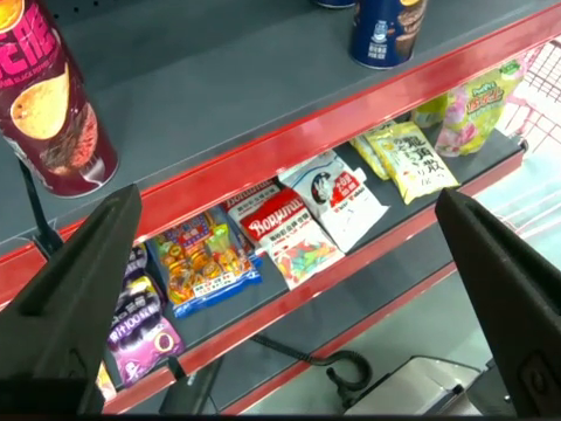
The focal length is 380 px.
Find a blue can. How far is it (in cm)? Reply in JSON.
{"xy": [388, 19], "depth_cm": 35.5}
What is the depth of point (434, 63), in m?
0.392
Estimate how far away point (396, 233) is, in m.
0.779
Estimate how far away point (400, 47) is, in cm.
37.1
